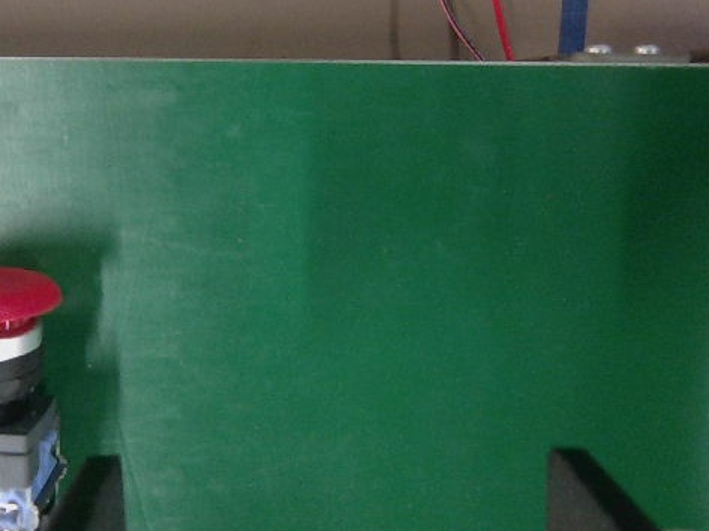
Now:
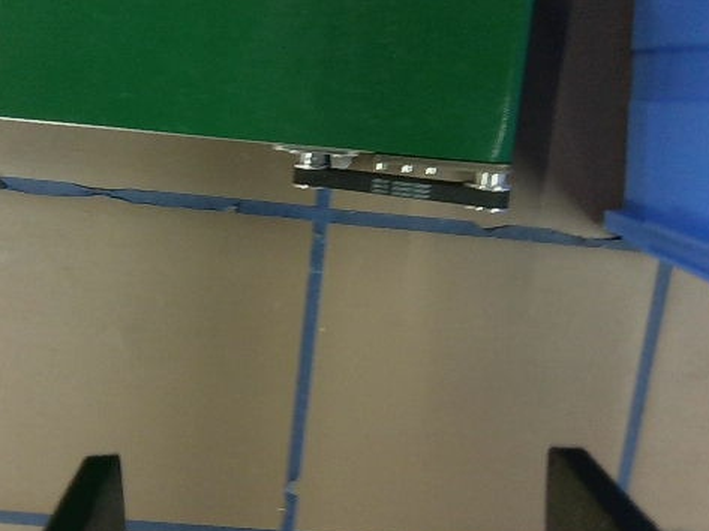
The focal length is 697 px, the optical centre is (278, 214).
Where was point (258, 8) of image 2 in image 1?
[469, 320]
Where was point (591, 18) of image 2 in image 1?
out of view
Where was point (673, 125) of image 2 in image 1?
out of view
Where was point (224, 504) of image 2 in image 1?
out of view
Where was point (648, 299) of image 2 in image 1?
out of view
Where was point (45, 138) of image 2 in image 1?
hidden
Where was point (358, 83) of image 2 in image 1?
[645, 425]
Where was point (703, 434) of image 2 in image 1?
out of view
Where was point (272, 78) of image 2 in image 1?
[497, 431]
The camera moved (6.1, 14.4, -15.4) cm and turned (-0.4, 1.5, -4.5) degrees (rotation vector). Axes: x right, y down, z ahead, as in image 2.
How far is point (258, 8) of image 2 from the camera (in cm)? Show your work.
Same point in image 1: (469, 320)
Lens distortion: small
Corrected for the turn = (469, 320) rotated by (0.4, -1.5, 4.5) degrees = (441, 328)
Disparity in y = 328 - 8 = 320 px
Pixels from centre = 328 - 214 = 114 px
Depth = (focal length * move down - pixels from centre * move ahead) / disparity = (697 * 14.4 - 114 * (-15.4)) / 320 = (10036.8 - (-1755.6)) / 320 = 11792.4 / 320 = 36.9 cm
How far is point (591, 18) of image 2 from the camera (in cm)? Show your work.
Same point in image 1: out of view, so can't triangulate
Estimated depth ≈ 44.1 cm
